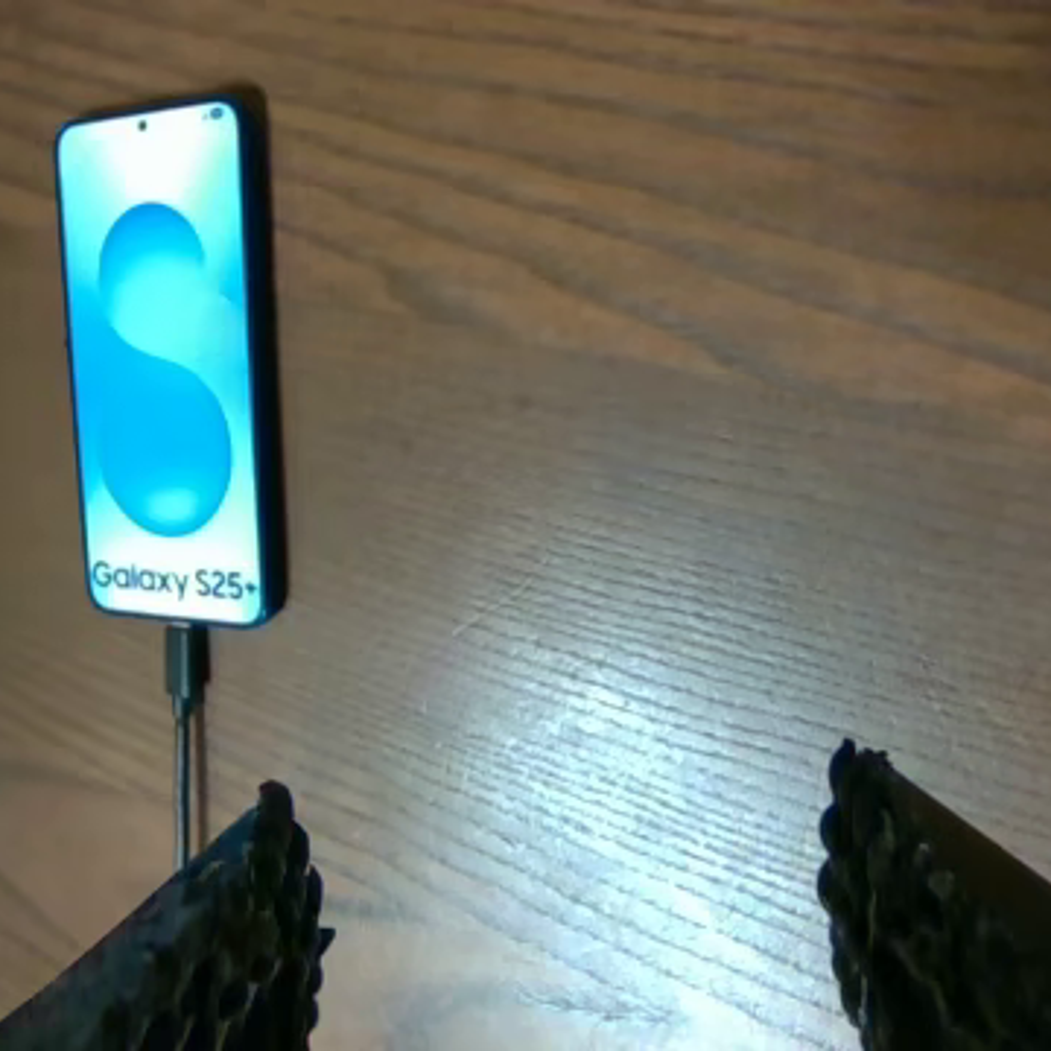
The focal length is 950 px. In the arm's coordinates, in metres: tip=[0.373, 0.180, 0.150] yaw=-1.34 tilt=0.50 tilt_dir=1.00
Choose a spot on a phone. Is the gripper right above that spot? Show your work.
Phone: at (167, 229)
Spot straight below the gripper: (759, 613)
Gap right in the image ≈ -0.172 m
Gap up in the image ≈ 0.106 m
Image right, in the arm's axes = (cos(yaw), sin(yaw)) = (cos(-1.34), sin(-1.34)) = (0.229, -0.973)
Image up, in the arm's axes = (-sin(yaw), cos(yaw)) = (0.973, 0.229)
Move = gap right * image right + gap up * image up = -0.172 * (0.229, -0.973) + 0.106 * (0.973, 0.229) = (0.064, 0.192) m
Goal = tip + move = (0.373, 0.180) + (0.064, 0.192) = (0.437, 0.372) m
Distance to move = sqrt(0.064^2 + 0.192^2) = 0.202 m
Lined up (within 0.02 m)? 0.202 >= 0.02, so no
